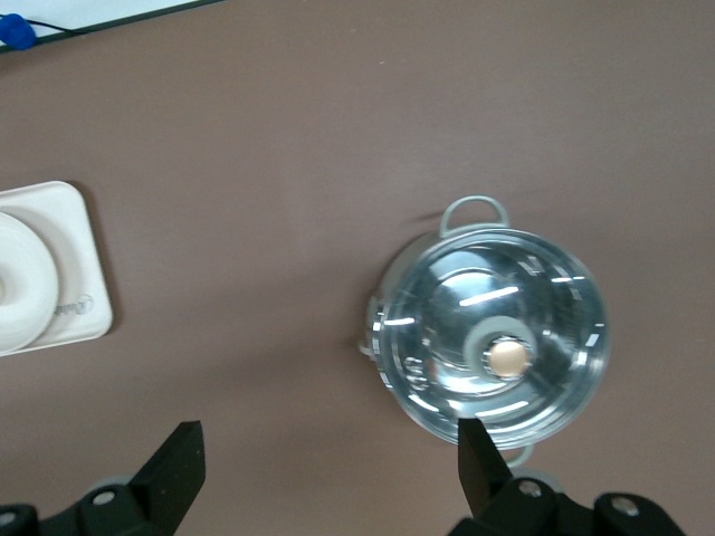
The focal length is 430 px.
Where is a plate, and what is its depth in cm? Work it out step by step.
Position in the image: (28, 270)
Opposite edges: (29, 228), (29, 342)
Apparent size = 342 - 228 = 114 px
Actual size ~ 16.1 cm
Depth = focal length * actual size / apparent size = 430 * 16.1 / 114 = 60.7 cm
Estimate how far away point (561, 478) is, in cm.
61.1
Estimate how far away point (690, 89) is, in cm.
55.1
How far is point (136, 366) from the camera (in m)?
0.612
